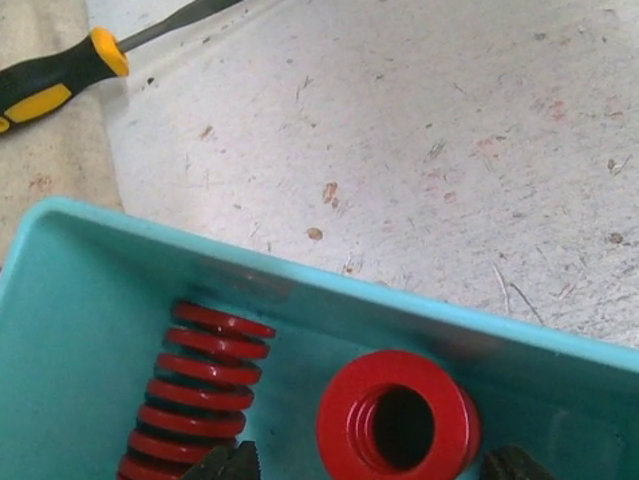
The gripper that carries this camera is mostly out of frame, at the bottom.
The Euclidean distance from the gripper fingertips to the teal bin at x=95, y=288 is 8cm.
